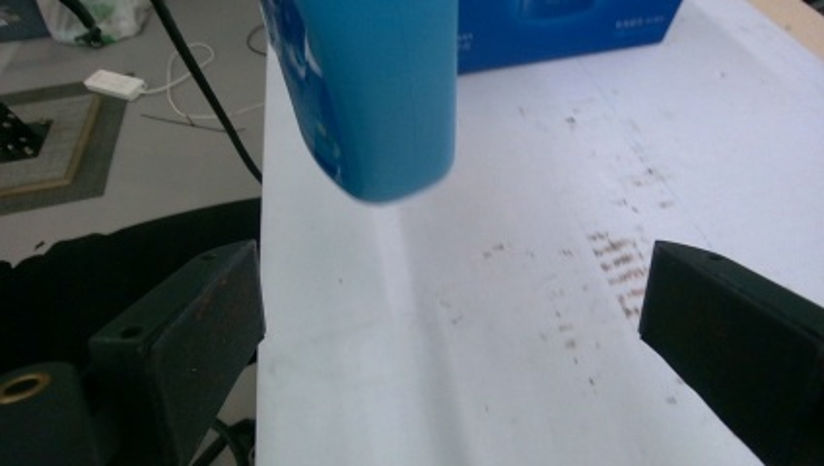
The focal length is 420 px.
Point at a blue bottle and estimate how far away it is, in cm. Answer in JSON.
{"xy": [368, 51], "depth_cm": 8.1}
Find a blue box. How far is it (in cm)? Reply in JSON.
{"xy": [514, 32], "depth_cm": 36.8}
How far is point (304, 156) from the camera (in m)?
0.352
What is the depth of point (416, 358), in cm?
25.0
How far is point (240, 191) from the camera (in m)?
1.250
